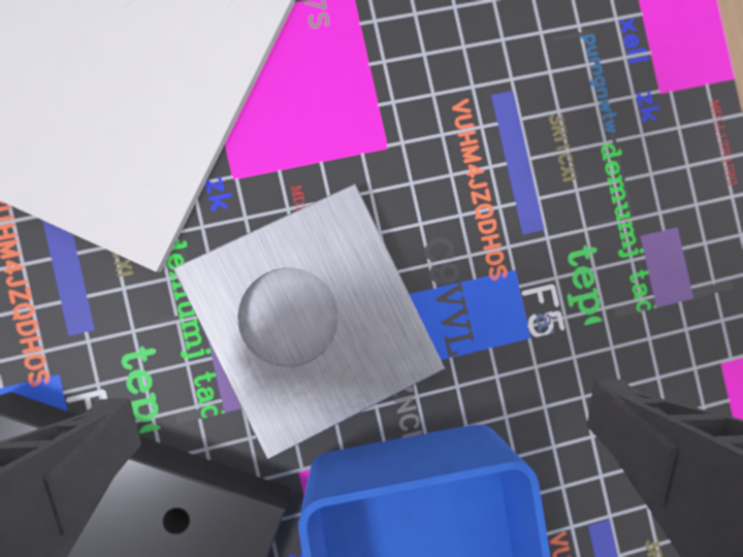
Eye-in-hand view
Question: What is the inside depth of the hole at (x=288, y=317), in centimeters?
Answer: 0.4

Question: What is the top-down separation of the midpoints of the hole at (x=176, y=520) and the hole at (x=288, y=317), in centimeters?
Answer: 7.1

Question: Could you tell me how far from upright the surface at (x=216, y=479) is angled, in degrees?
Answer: 0

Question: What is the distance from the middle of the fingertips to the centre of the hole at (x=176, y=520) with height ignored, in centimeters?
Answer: 7.2

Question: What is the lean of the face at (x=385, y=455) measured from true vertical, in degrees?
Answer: 0

